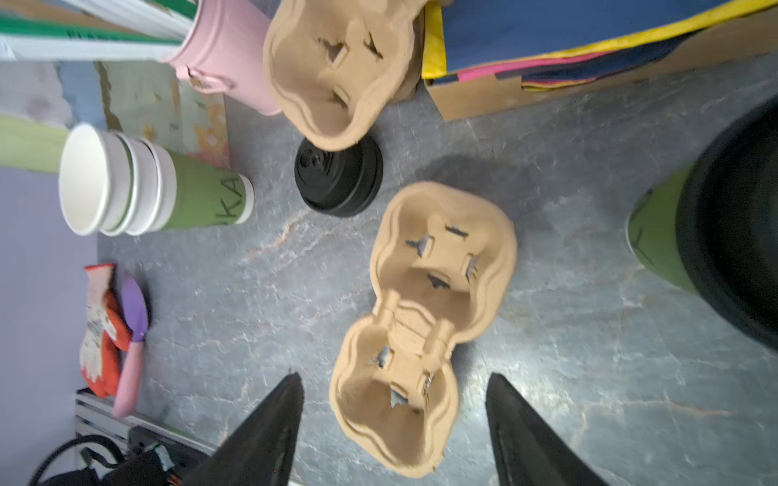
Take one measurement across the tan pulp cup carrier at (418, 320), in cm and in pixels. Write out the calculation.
Actual size ≈ 20.8 cm
Edges: (369, 452), (467, 193)
Apparent size = √((467 - 369)² + (452 - 193)²) = 277 px
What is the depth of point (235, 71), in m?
0.267
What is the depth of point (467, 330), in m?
0.197
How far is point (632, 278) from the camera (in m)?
0.193
